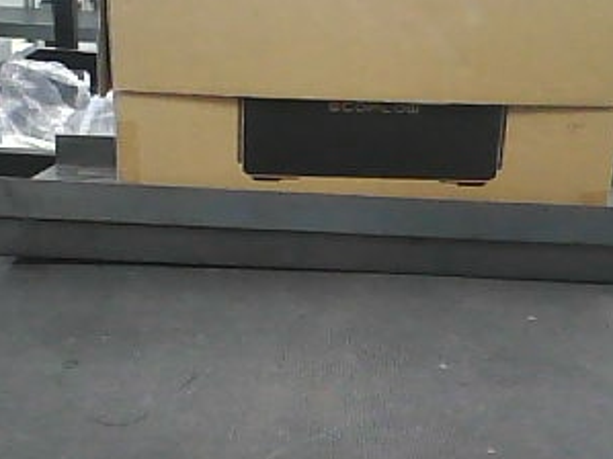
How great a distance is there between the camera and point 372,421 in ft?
2.34

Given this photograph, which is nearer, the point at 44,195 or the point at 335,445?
the point at 335,445

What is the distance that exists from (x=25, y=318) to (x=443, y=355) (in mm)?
347

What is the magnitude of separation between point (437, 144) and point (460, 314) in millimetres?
163

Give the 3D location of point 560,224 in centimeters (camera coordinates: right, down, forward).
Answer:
(23.0, -0.4, 92.4)

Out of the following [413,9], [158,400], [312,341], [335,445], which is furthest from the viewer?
[413,9]

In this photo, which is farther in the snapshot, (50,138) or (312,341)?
(50,138)

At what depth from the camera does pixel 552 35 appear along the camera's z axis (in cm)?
89.7

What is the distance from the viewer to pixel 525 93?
91.4cm

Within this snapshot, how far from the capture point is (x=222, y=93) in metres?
0.90

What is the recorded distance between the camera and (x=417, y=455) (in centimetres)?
67.7

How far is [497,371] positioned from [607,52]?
0.32m

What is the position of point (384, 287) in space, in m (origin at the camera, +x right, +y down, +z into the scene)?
(0.071, 0.054, 0.921)

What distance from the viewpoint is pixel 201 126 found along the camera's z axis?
916mm

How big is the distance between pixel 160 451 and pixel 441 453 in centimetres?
18.8

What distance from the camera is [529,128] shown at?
0.94m

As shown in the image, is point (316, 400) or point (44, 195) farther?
point (44, 195)

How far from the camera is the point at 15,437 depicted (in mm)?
685

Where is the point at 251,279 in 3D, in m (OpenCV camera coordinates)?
(-0.050, 0.046, 0.925)

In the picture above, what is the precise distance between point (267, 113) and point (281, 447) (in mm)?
345

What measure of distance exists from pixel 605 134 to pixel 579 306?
0.16 metres

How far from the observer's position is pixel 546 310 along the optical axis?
894mm

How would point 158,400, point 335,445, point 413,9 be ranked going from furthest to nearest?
point 413,9 → point 158,400 → point 335,445
